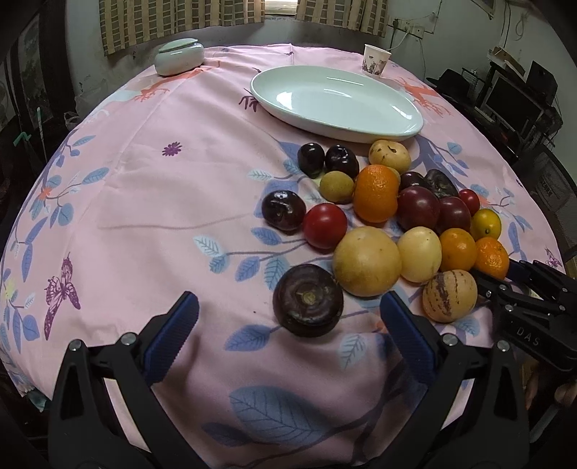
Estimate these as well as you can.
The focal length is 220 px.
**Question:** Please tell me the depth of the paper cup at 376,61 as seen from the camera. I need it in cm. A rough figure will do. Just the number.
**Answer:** 40

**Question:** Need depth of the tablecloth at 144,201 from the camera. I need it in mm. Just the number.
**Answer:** 172

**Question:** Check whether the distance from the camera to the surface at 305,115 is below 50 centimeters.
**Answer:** yes

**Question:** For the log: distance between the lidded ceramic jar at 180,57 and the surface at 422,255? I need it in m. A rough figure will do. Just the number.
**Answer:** 0.62

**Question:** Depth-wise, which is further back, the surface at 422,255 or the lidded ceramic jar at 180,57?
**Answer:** lidded ceramic jar at 180,57

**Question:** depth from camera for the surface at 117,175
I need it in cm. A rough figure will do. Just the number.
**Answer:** 19

